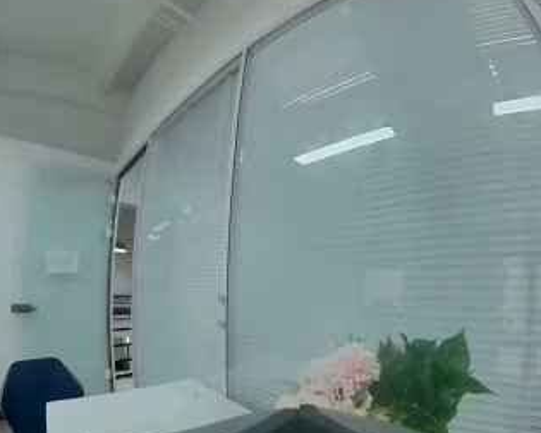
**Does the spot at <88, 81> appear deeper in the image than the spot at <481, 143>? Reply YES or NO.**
YES.

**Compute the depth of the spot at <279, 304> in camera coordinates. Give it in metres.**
Approximately 0.75 m.

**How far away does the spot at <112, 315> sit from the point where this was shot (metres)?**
Approximately 2.11 m.

